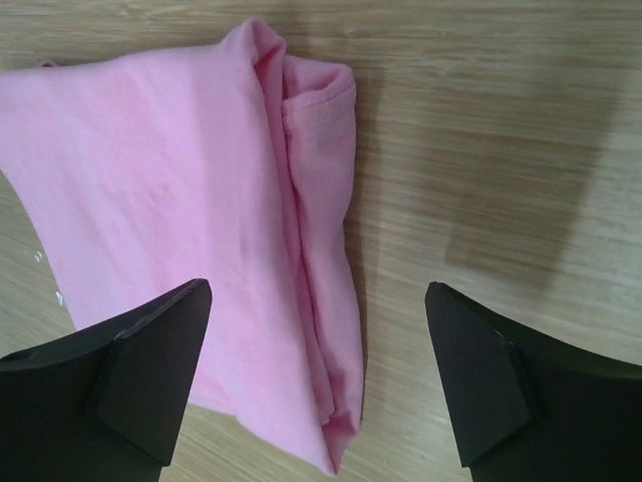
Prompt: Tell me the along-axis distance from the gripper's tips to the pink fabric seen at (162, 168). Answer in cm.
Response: 5.6

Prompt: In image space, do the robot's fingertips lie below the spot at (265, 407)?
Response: no

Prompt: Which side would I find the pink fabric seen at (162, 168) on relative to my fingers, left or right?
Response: left

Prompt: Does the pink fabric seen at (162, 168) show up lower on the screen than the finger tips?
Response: no

